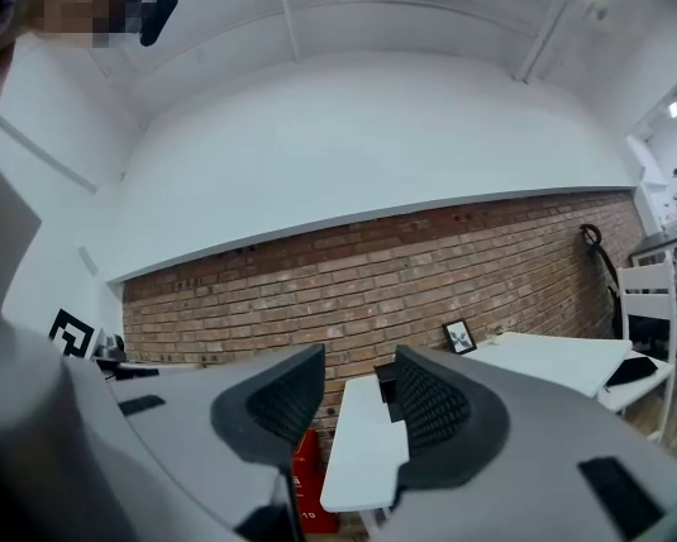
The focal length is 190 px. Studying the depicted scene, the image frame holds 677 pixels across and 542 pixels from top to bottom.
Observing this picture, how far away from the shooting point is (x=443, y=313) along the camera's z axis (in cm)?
78.0

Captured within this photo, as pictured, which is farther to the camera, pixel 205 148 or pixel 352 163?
pixel 205 148

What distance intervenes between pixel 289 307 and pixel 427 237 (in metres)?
0.737

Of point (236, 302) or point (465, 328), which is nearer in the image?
point (465, 328)

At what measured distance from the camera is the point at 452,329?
29.12 inches

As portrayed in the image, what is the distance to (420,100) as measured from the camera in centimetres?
87.5

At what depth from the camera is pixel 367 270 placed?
2.838 ft

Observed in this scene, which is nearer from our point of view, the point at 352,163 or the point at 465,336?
the point at 465,336

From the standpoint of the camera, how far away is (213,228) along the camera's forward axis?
0.845m

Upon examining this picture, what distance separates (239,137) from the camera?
0.955 m

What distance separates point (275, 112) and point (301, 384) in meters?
1.435

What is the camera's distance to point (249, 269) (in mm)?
939

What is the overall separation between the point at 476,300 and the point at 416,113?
43.61 inches

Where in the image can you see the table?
(365, 447)

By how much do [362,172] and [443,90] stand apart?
102.3 cm

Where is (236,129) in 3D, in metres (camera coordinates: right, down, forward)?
(-0.684, -0.885, 0.978)

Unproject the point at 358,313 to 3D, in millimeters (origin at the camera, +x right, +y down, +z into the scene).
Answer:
(87, 188, 832)

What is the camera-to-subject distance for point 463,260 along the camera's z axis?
81.3 centimetres
